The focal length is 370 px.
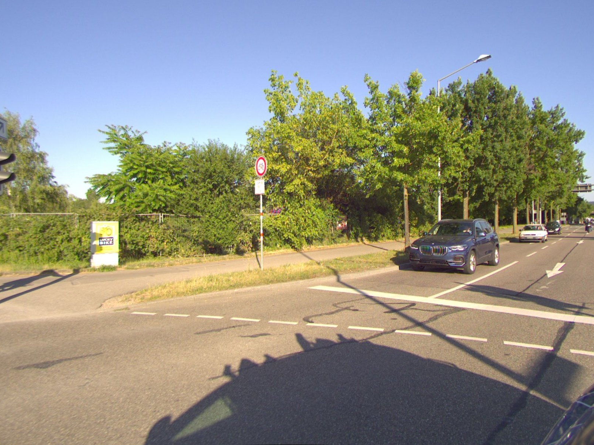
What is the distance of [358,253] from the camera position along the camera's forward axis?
54.6 ft

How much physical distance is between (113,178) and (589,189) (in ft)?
219

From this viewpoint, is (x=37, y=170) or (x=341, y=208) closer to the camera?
(x=341, y=208)

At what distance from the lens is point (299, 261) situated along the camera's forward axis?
13158 mm

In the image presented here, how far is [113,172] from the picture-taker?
56.2 feet

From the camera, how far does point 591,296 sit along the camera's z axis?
7455 mm

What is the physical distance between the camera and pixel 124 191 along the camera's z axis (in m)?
15.8

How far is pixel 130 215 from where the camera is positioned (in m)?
15.6

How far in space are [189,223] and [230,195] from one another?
7.62 feet

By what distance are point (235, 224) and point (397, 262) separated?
26.1ft

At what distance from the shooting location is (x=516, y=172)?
32400 mm

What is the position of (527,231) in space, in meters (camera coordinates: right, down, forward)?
(17.89, 0.70, 28.87)

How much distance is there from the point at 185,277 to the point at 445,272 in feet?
26.3

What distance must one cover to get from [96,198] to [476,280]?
51.8 ft

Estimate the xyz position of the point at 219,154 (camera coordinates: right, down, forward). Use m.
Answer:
(-3.58, -2.99, 16.81)

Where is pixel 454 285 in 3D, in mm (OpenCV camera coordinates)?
(3878, 1491, 9181)

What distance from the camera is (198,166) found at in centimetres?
1614

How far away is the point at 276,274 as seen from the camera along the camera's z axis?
10.3 metres

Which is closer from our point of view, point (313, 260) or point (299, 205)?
point (313, 260)

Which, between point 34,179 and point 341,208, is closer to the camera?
point 341,208

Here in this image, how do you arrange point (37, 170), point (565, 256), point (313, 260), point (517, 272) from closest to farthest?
point (517, 272) < point (313, 260) < point (565, 256) < point (37, 170)

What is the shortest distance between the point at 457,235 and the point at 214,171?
1036 cm

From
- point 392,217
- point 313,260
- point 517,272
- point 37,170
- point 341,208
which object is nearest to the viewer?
point 517,272
